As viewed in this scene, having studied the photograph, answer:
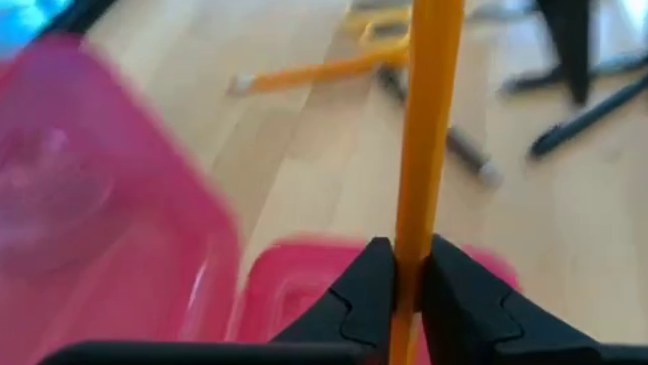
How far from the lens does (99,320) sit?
0.256 meters

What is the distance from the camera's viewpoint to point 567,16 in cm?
17.9

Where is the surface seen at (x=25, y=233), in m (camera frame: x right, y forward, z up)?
(-0.180, 0.270, -0.031)

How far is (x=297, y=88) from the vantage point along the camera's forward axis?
354 mm

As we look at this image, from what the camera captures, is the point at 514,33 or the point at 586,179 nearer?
the point at 586,179

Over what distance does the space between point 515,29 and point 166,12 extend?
33.4 cm

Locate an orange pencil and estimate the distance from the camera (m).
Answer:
(431, 95), 0.077 m

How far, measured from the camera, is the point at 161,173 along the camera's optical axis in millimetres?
170

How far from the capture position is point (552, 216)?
0.888ft

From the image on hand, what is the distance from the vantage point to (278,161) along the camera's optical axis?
314 millimetres

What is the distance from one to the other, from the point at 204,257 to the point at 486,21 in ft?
1.067

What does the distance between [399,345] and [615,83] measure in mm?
331

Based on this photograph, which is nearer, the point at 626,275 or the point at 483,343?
the point at 483,343

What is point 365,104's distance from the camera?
337 millimetres

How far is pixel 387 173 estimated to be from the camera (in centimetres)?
29.8

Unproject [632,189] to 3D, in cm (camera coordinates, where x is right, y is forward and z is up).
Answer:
(20.5, 27.2, -0.5)

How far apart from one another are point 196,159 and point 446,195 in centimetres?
18.3

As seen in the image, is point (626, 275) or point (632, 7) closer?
point (626, 275)
